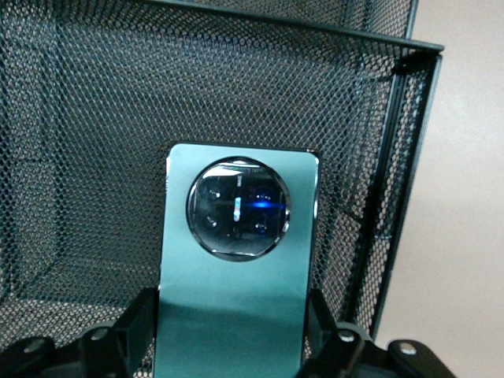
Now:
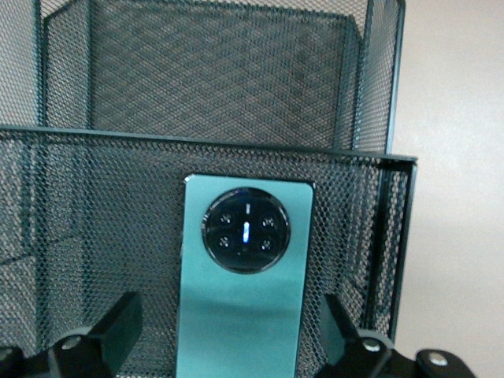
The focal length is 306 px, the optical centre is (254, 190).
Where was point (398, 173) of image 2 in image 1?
[415, 74]
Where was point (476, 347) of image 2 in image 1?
[456, 293]
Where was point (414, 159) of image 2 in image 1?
[440, 48]
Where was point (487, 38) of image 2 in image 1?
out of view
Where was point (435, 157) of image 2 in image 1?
[440, 96]
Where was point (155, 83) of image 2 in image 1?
out of view
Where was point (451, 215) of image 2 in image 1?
[449, 160]
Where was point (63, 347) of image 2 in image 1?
on the gripper
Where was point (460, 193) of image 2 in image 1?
[461, 137]
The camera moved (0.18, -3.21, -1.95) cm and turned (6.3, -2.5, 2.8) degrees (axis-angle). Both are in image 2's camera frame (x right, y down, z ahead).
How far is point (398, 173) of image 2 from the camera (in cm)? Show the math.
In image 1: (415, 74)
Lens distortion: small
Corrected for the turn = (415, 74) rotated by (-6.3, 2.5, -2.8) degrees = (421, 101)
Disparity in y = 101 - 173 = -72 px
Pixels from centre = 101 - 190 = -89 px
Depth = (focal length * move down - pixels from centre * move ahead) / disparity = (306 * (-3.21) - (-89) * (-1.95)) / (-72) = (-982.26 - 173.55) / (-72) = -1155.81 / (-72) = 16.1 cm
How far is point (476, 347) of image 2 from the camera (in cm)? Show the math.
In image 1: (456, 293)
Lens distortion: small
Corrected for the turn = (456, 293) rotated by (-6.3, 2.5, -2.8) degrees = (491, 325)
Disparity in y = 325 - 347 = -22 px
Pixels from centre = 325 - 190 = 135 px
Depth = (focal length * move down - pixels from centre * move ahead) / disparity = (306 * (-3.21) - 135 * (-1.95)) / (-22) = (-982.26 - (-263.25)) / (-22) = -719.01 / (-22) = 32.7 cm
